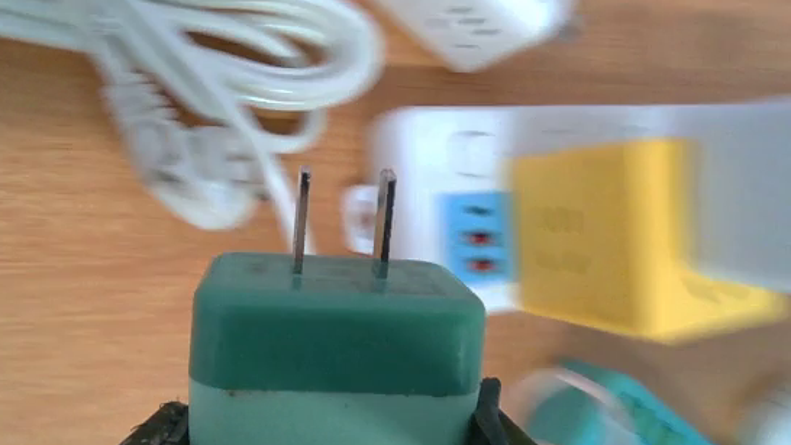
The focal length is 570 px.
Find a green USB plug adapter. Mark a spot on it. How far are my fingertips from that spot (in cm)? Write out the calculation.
Where the fingertips would meet: pixel (326, 431), depth: about 9.5 cm
Green USB plug adapter: pixel (335, 366), depth: about 7.5 cm
Forward = object depth - fingertip depth = 7.5 - 9.5 = -2.0 cm
Right of the fingertips: about 0.1 cm
Down from the fingertips: about -1.6 cm
Straight-line distance = sqrt(forward^2 + right^2 + down^2) = sqrt((-2.0)^2 + 0.1^2 + (-1.6)^2) = 2.6 cm
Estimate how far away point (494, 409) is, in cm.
8.7
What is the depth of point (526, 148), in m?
0.22
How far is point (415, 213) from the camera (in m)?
0.20
